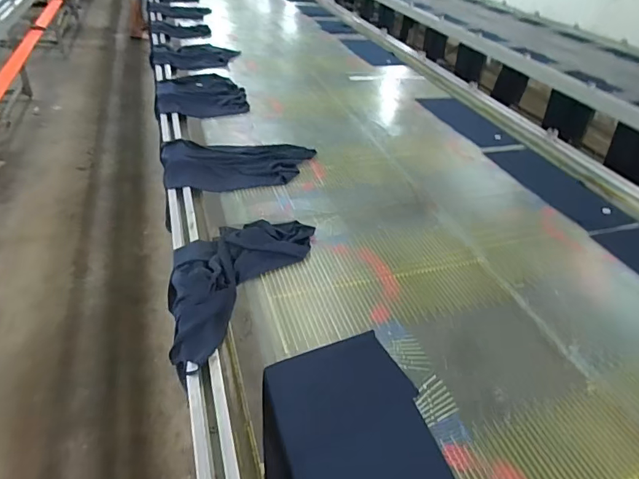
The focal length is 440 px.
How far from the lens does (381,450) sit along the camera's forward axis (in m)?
0.577

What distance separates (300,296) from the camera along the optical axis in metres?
0.886

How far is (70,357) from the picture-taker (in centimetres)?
164.8

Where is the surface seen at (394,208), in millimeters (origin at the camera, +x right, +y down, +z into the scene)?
(202, -83, 1167)

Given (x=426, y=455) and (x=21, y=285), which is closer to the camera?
(x=426, y=455)

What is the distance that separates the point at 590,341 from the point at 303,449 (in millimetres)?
574

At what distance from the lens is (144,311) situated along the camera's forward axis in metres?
1.820

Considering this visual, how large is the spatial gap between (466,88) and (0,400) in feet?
6.925

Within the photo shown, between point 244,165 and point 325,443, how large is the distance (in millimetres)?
843

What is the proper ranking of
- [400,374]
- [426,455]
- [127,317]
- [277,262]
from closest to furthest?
[426,455] → [400,374] → [277,262] → [127,317]

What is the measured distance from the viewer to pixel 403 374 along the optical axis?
2.435 ft

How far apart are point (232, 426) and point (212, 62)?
70.86 inches

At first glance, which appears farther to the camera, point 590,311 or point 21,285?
point 21,285

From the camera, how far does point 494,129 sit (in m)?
1.637

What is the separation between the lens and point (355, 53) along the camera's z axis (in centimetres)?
253.9

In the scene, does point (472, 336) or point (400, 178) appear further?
point (400, 178)

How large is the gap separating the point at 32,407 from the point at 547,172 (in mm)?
1879

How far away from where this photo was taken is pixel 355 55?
253.8cm

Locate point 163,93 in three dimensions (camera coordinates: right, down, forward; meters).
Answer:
(-0.531, -0.501, 1.550)

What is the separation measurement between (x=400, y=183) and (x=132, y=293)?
1.264 metres

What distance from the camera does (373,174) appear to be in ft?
4.199

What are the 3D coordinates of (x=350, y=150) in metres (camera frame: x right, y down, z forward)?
(0.100, -0.283, 1.404)

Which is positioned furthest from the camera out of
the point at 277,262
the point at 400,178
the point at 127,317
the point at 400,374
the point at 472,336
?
the point at 127,317
